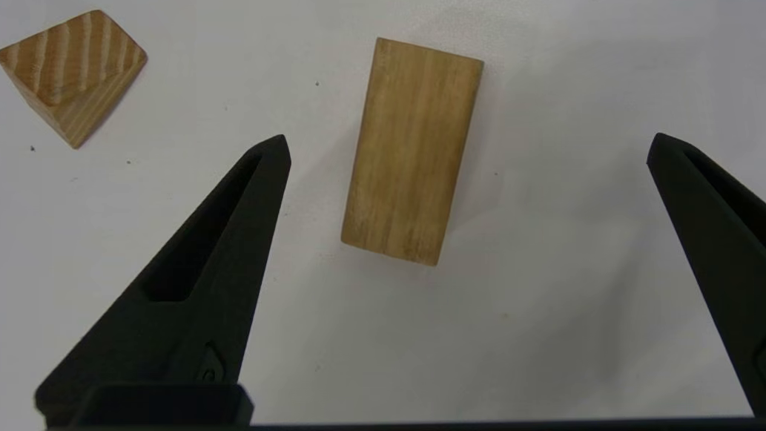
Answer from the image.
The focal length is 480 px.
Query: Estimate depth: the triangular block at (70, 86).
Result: 15.2 cm
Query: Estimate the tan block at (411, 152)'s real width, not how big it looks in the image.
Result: 2.9 cm
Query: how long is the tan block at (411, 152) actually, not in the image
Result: 5.8 cm
